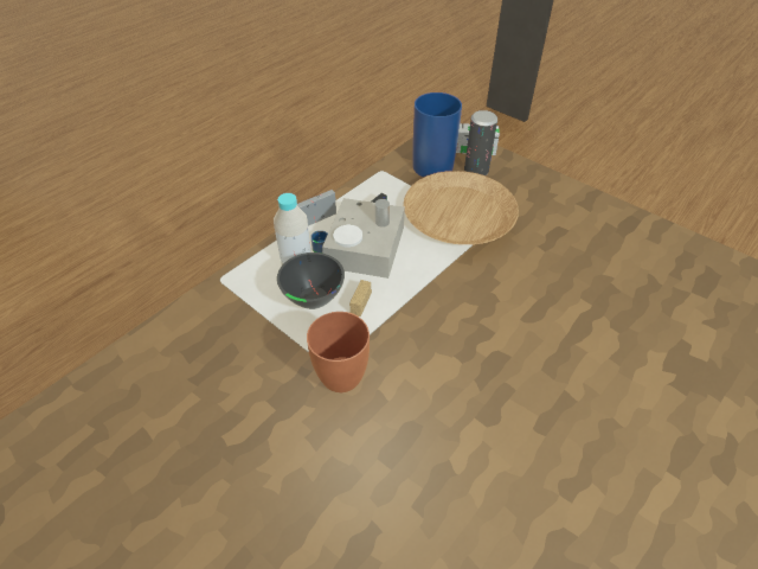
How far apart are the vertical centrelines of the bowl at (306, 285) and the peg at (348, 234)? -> about 11.8 centimeters
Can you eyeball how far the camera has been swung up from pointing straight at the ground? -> about 43 degrees
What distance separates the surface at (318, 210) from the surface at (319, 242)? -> about 9.0 centimeters
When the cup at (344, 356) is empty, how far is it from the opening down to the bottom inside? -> about 9.6 centimeters
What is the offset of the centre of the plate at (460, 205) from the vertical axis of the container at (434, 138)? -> about 16.7 centimeters
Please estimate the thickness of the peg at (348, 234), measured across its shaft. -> about 5.2 centimeters
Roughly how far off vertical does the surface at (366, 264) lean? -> about 0 degrees
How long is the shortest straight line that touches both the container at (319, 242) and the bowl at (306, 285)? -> about 6.3 centimeters
